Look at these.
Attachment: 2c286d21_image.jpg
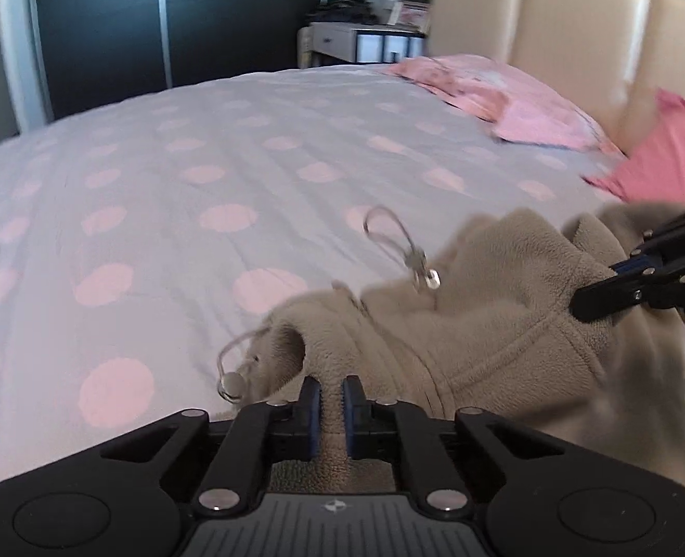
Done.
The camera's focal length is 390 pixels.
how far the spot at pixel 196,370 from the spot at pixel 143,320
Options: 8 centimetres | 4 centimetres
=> 8 centimetres
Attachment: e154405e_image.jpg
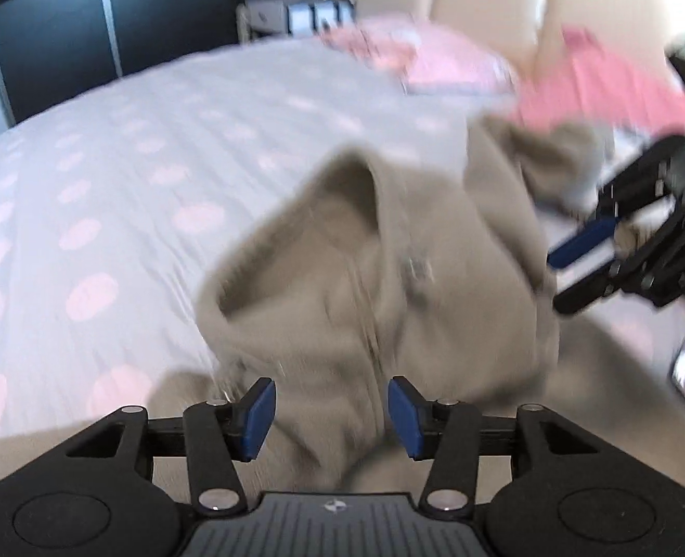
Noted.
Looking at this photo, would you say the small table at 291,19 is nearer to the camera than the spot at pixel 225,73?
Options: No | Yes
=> No
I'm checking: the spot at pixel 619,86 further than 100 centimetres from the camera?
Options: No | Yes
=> No
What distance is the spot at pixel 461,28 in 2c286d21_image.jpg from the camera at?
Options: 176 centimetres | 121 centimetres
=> 121 centimetres
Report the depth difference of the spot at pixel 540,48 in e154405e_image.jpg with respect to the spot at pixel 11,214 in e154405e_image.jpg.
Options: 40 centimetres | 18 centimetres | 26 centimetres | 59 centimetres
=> 40 centimetres
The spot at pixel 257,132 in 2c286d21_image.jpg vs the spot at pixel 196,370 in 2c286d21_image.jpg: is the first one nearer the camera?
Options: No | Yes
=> No
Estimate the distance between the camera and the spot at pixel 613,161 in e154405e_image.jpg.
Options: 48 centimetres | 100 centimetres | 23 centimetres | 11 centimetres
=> 48 centimetres
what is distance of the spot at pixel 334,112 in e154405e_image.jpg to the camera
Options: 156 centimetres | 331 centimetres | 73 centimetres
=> 73 centimetres
